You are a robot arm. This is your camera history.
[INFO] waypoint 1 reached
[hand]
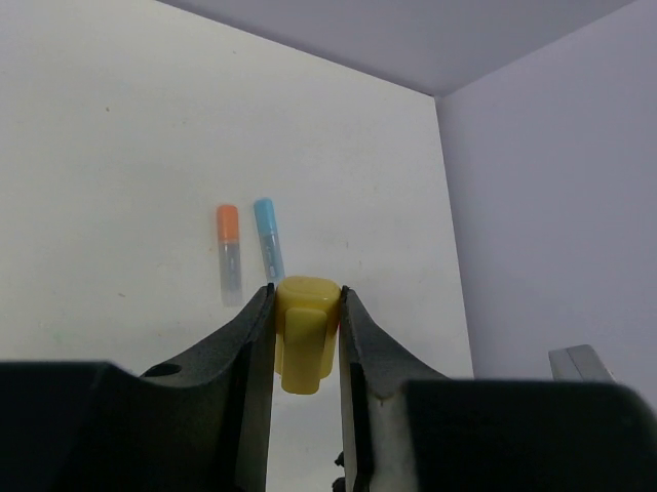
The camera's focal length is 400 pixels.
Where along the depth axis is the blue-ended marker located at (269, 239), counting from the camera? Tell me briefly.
Estimated at 50.6 centimetres.
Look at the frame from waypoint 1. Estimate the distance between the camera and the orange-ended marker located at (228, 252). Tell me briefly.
Looks like 47.0 centimetres.
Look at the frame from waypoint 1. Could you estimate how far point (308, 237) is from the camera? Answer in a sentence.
I'd estimate 56.3 centimetres.
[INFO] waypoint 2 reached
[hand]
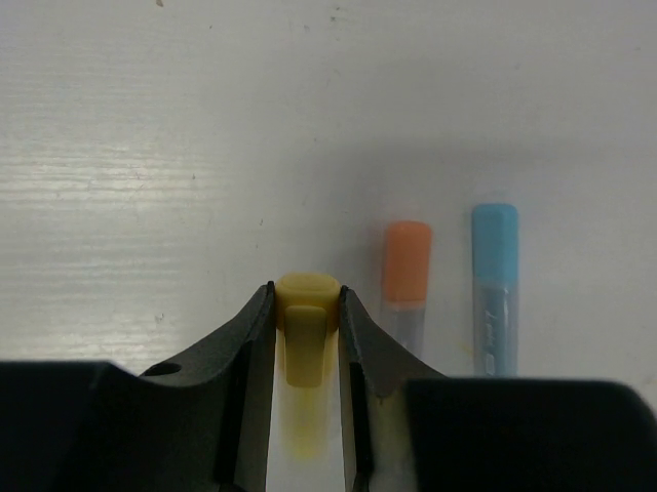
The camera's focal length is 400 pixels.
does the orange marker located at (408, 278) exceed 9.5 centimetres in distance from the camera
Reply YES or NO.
YES
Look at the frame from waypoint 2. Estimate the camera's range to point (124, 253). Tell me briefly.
Approximately 19.6 centimetres.
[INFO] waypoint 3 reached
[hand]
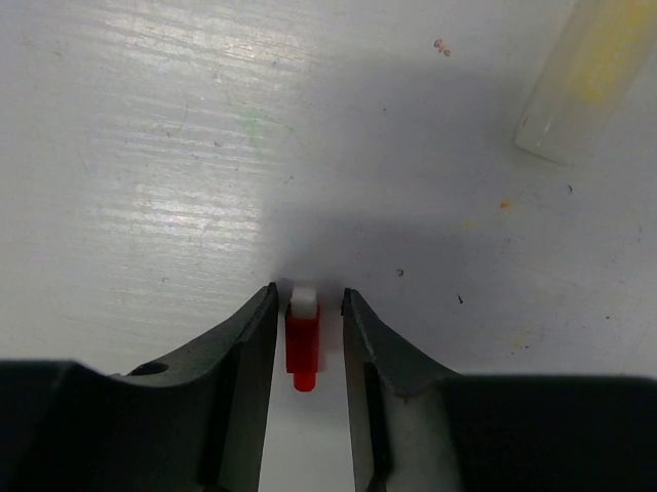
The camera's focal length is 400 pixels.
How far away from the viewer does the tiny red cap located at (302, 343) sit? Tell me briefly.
14.7 centimetres from the camera.
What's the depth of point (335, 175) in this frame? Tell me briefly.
Around 13.7 centimetres.
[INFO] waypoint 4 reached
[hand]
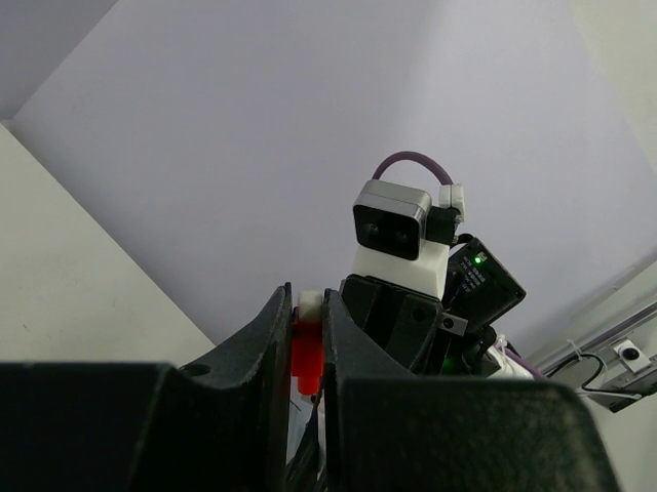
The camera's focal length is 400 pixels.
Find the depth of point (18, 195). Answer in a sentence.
I'd estimate 61.0 centimetres.
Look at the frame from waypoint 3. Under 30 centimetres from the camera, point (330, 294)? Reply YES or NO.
YES
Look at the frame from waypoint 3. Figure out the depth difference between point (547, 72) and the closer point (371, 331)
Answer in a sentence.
It's 2.4 centimetres farther away.
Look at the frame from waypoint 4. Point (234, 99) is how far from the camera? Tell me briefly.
70.0 centimetres, roughly.
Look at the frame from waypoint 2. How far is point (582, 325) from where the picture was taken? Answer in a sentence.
The depth is 25.3 centimetres.
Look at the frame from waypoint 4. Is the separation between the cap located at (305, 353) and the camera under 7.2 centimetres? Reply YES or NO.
NO
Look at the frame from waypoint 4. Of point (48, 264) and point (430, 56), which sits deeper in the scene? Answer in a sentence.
The farther one is point (430, 56).
